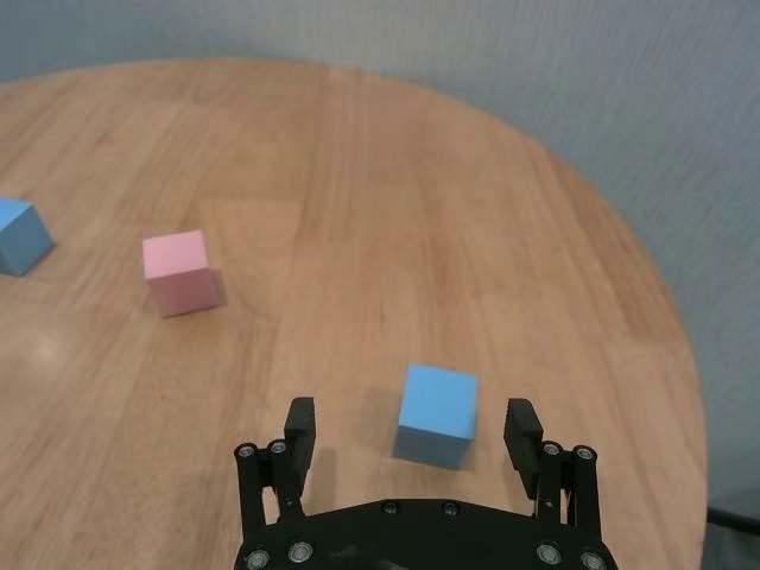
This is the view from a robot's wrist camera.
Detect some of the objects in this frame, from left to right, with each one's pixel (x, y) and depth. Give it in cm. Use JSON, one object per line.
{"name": "blue cube", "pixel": [25, 240], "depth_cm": 25.9}
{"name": "pink cube", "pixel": [178, 274], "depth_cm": 23.2}
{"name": "blue cube", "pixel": [437, 417], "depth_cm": 18.6}

